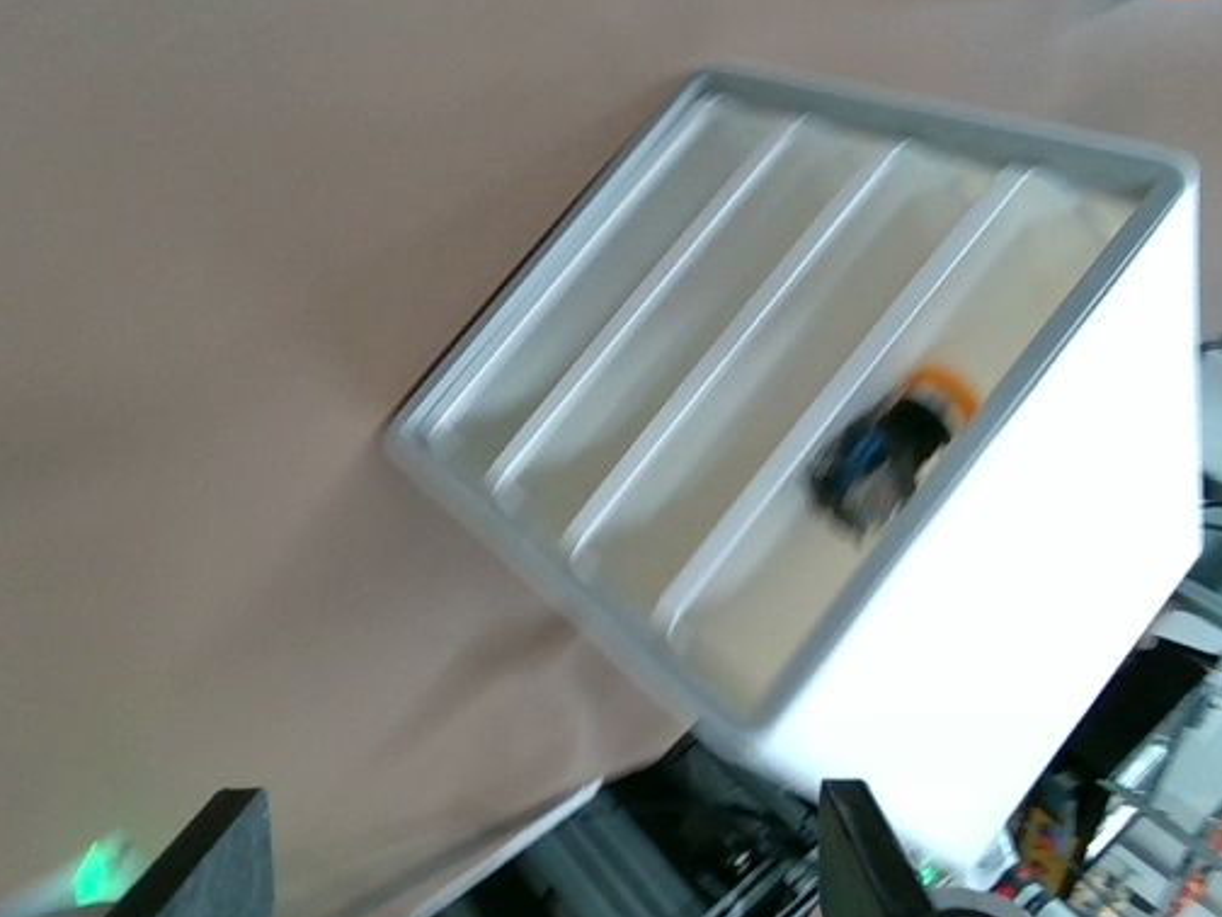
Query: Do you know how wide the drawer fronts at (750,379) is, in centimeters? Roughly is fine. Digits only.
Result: 29
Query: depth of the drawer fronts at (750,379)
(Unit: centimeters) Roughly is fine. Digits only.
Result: 43
